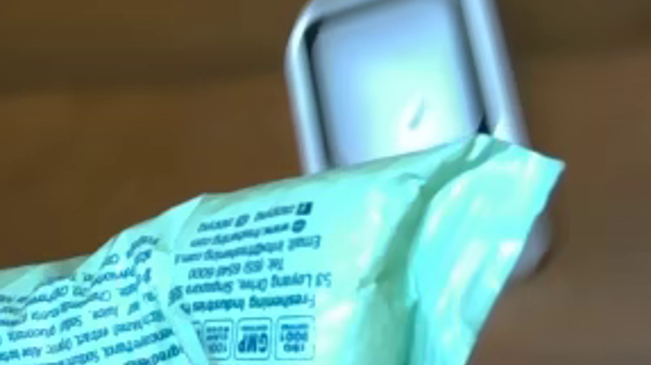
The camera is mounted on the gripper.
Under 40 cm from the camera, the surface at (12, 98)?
No
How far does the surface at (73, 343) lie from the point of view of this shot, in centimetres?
~9.9 cm
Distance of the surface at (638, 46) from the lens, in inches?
~14.4 in
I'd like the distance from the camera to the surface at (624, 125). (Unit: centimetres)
~34.7 cm
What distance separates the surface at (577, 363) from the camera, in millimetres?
~298 mm
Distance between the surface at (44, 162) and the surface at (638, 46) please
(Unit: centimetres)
~38.2 cm
